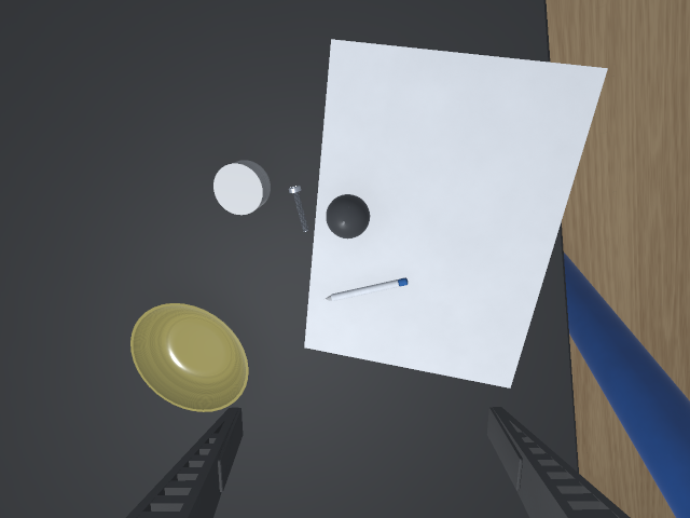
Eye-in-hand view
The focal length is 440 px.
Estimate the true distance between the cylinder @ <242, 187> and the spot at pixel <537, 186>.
26.1 centimetres
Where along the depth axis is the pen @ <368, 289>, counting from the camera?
43.1 centimetres
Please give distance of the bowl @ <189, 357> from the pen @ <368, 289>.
23.1 centimetres
